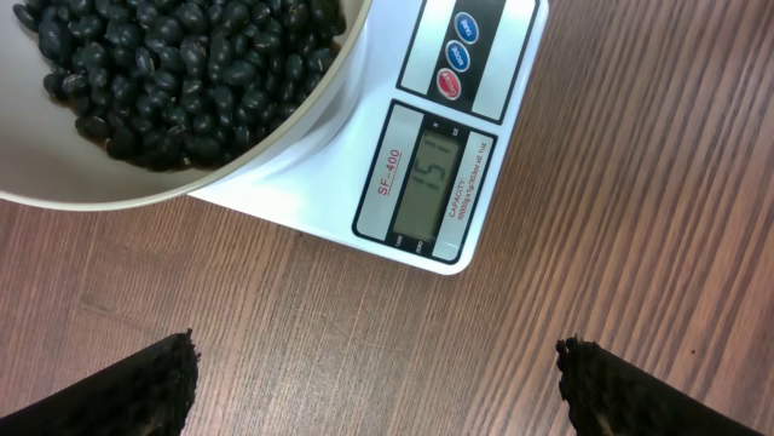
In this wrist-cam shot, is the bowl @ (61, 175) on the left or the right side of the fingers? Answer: Left
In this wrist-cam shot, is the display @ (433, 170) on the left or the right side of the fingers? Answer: Right
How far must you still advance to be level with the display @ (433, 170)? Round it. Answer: 11 centimetres
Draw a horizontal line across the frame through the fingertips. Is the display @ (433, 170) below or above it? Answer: Above
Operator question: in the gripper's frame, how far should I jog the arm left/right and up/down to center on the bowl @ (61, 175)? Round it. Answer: 11 centimetres left; 3 centimetres up
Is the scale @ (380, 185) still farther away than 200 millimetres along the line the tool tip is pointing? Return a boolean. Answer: False
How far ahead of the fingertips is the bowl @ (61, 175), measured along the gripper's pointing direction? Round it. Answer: 6 centimetres
